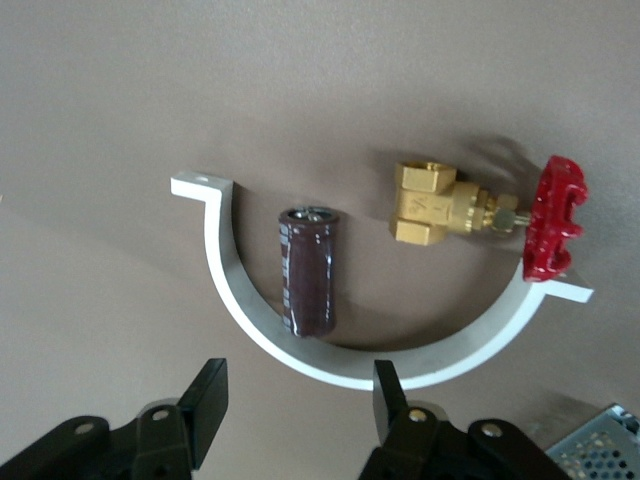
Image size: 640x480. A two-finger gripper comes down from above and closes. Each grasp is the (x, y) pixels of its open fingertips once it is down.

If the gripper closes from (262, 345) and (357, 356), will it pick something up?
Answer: No

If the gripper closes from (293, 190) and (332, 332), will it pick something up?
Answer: Yes

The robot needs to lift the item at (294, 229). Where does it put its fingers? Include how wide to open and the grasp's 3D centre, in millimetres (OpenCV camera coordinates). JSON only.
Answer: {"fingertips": [[271, 265], [358, 270]], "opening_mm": 47, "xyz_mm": [-5, 12, 205]}

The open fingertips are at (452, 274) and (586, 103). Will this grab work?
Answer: Yes

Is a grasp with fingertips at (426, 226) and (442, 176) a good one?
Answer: No

